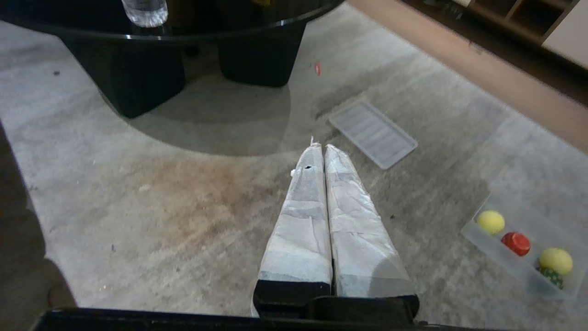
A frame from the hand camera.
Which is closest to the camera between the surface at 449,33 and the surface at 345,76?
surface at 345,76
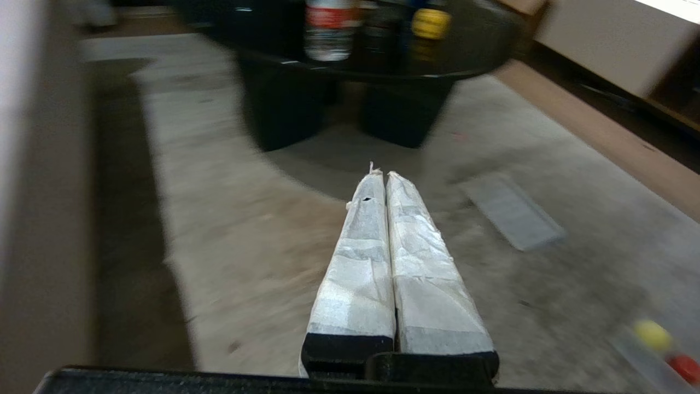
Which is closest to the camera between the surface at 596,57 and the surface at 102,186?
surface at 102,186
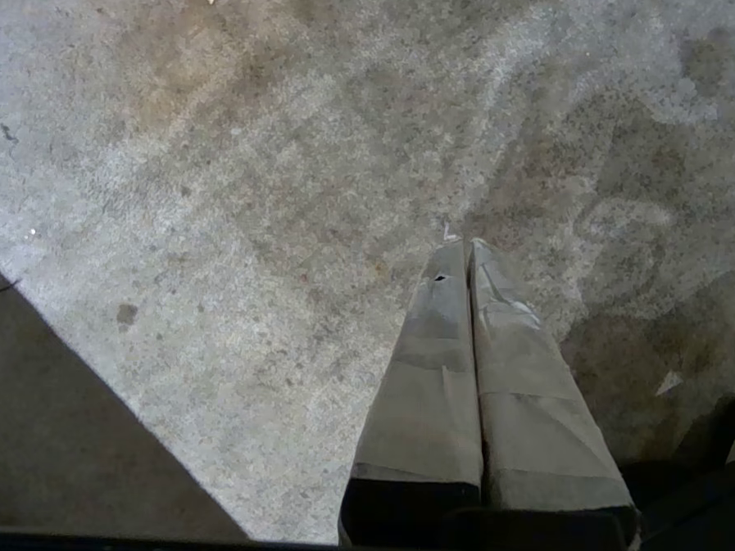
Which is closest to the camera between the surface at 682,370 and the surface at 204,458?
surface at 682,370
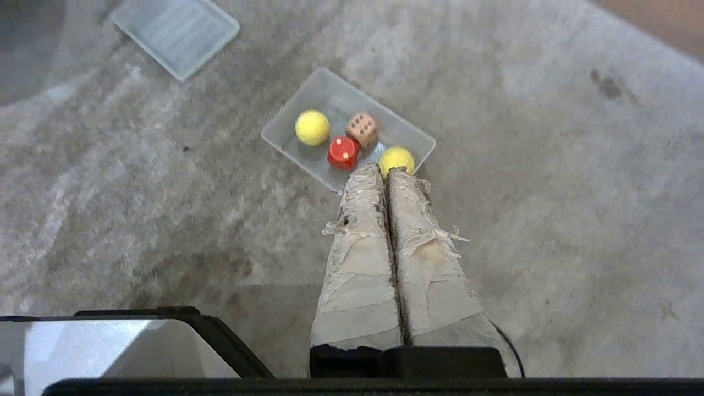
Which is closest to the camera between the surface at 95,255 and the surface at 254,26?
surface at 95,255
